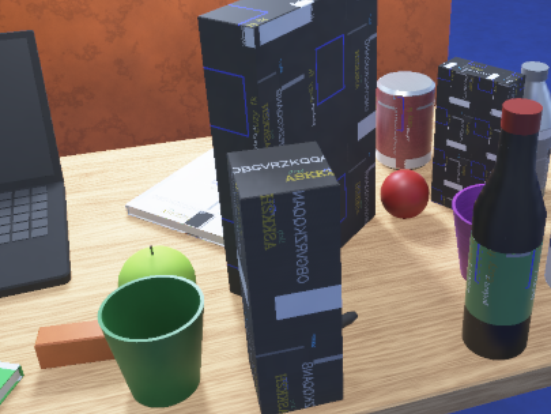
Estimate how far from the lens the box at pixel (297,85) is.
62.6 cm
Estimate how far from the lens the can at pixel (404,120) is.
87.8 cm
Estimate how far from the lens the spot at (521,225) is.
54.8 cm
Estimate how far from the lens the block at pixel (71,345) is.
65.0 cm
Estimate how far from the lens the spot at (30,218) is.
85.3 cm
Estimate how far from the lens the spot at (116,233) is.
83.8 cm
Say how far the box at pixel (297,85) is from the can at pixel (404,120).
28.8 cm
